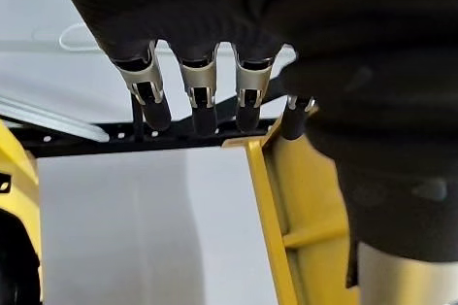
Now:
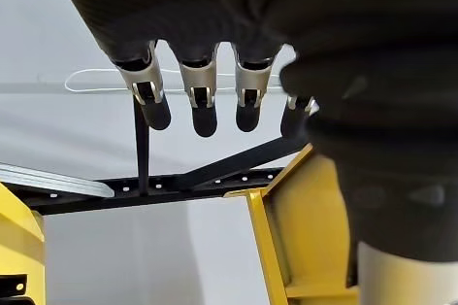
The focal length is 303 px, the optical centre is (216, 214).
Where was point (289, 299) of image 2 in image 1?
[287, 250]
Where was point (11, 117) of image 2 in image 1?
[6, 74]
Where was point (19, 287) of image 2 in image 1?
[3, 186]
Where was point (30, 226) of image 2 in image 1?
[23, 163]
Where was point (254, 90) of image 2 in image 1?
on the gripper
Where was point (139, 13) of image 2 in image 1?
on the gripper
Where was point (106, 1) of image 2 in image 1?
on the gripper
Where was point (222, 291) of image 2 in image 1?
[221, 255]
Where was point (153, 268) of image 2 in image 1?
[152, 230]
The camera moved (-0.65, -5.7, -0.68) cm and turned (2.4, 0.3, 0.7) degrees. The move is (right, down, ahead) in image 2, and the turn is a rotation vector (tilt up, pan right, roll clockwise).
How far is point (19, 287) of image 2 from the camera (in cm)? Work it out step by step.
Match in image 1: (3, 186)
Lens distortion: small
Without the rotation = (3, 186) rotated by (-2.4, -0.3, -0.7) degrees = (1, 201)
Disparity in y = 201 - 287 = -86 px
Pixels from centre = 201 - 214 = -13 px
Depth = (focal length * move down - pixels from centre * move ahead) / disparity = (303 * (-5.7) - (-13) * (-0.68)) / (-86) = (-1727.1 - 8.84) / (-86) = -1735.94 / (-86) = 20.2 cm
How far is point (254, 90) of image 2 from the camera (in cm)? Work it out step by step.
Match in image 1: it moves with the camera, so can't triangulate
Depth by eye: about 16.2 cm
